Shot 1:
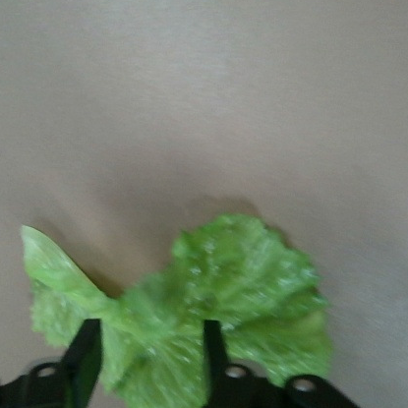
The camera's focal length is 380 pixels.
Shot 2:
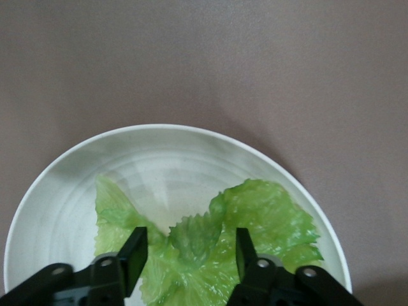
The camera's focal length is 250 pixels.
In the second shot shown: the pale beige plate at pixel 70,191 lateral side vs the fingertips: left
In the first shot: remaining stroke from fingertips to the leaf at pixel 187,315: 3.2 cm
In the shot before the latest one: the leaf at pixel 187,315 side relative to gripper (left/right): right
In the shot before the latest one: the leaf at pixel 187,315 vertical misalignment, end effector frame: up: 0.5 cm
